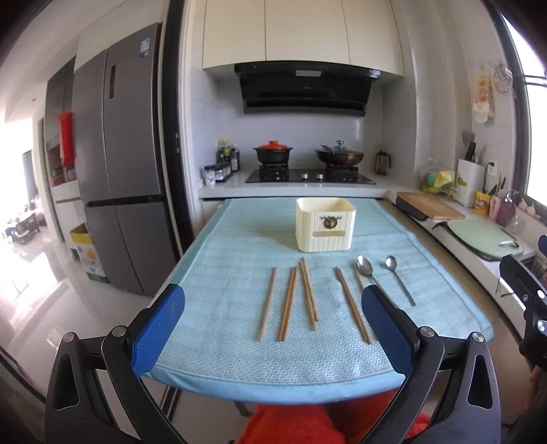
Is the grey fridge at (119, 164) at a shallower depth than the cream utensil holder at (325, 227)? no
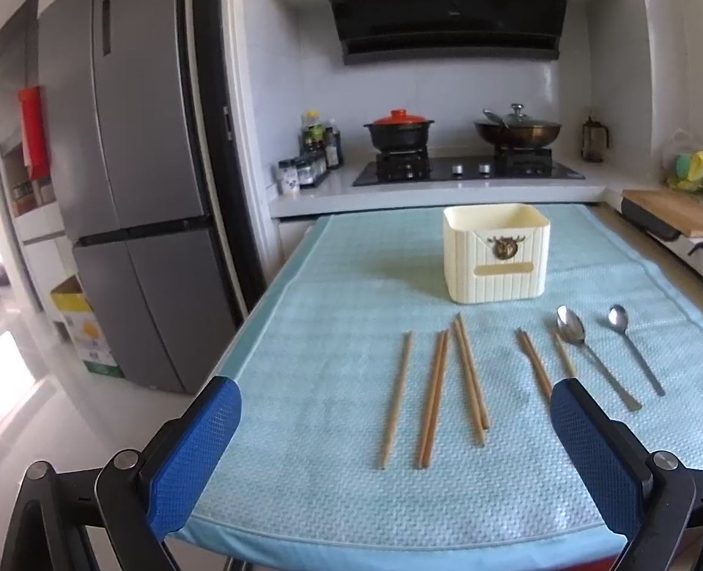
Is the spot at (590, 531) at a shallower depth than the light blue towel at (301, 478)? yes
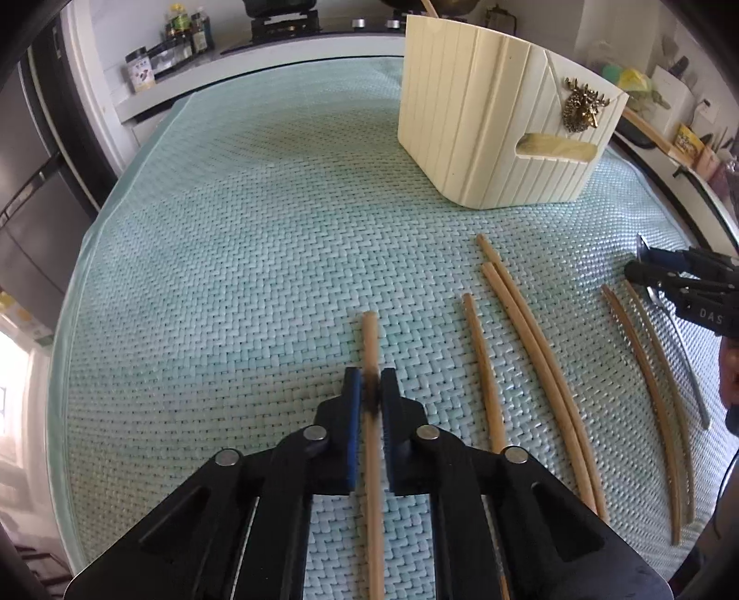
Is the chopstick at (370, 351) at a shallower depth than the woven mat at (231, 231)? yes
